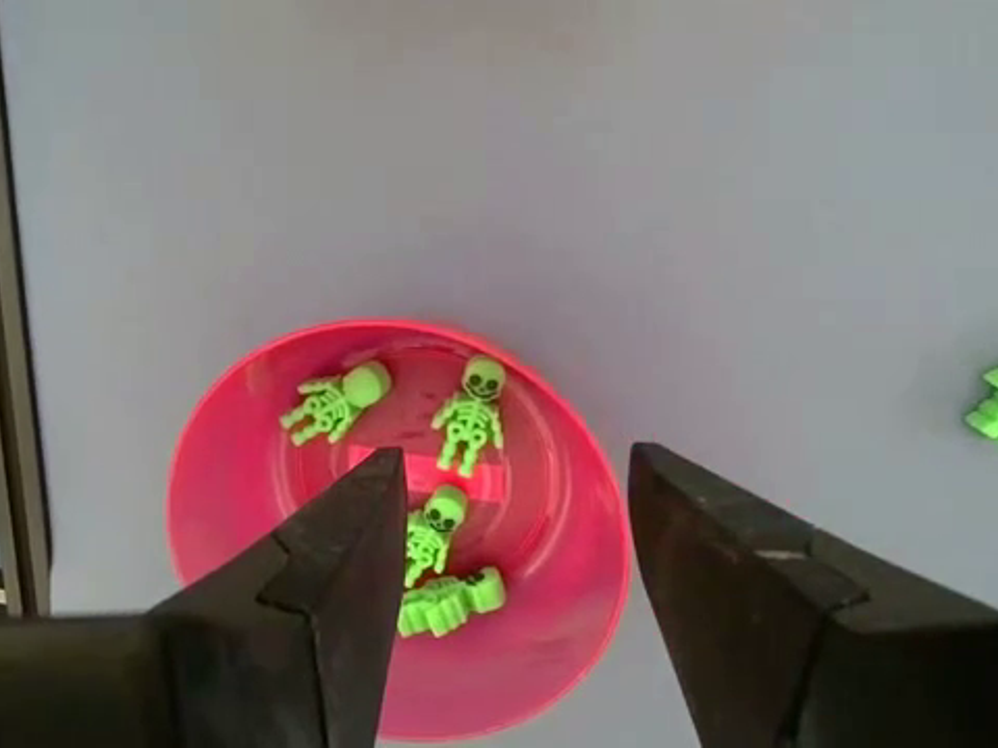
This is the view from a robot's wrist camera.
Operator: Please give the horizontal and the vertical move that line up the jaws with the round pink plastic bowl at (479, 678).
Robot: Left by 0.2 cm, down by 9.4 cm.
Operator: Would the hand remain short of the round pink plastic bowl following a 3 cm forward move along its axis? Write 1 for yes and 0 for no.
Robot: 1
